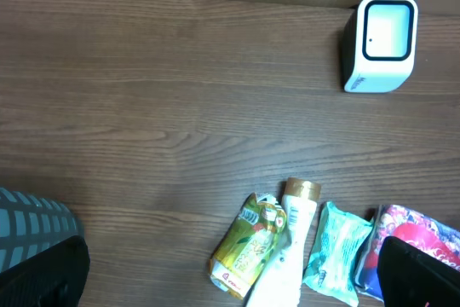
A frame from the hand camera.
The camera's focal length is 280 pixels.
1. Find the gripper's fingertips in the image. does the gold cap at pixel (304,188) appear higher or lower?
In the image, the gold cap at pixel (304,188) appears higher than the gripper's fingertips.
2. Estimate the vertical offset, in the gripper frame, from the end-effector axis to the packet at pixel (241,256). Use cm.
Move the gripper 20.5 cm down.
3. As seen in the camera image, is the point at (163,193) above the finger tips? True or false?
True.
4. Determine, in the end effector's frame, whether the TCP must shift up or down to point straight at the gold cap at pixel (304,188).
Move the gripper down.
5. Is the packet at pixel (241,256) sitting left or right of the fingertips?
Should be right.
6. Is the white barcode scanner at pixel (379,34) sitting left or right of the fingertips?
Should be right.
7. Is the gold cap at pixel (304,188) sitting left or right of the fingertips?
Should be right.
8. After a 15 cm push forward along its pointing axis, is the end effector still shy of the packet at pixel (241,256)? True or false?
true
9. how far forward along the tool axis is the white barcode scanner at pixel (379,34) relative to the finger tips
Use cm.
Something like 36.8 cm.
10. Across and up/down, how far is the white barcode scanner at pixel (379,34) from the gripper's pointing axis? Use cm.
Go 22.0 cm right and 5.3 cm up.
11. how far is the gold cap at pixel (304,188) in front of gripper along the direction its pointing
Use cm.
Approx. 24.6 cm.
